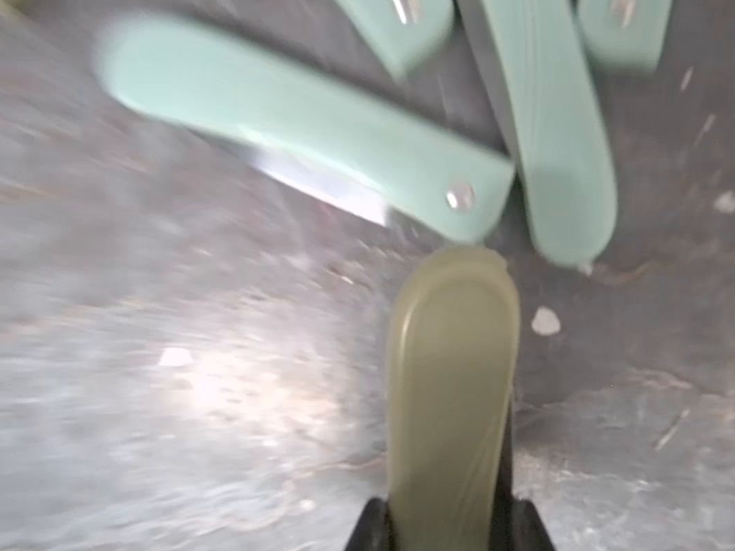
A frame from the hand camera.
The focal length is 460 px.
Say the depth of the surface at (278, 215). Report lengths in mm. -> The depth is 127 millimeters.
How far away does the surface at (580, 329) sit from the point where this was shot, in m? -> Estimated at 0.117 meters.
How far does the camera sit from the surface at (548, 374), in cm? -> It's roughly 12.0 centimeters from the lens.
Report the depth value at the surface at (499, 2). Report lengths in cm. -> Estimated at 10.3 centimeters.
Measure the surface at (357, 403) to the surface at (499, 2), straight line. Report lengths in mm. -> 102 millimeters
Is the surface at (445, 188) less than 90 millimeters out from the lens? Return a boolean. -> false
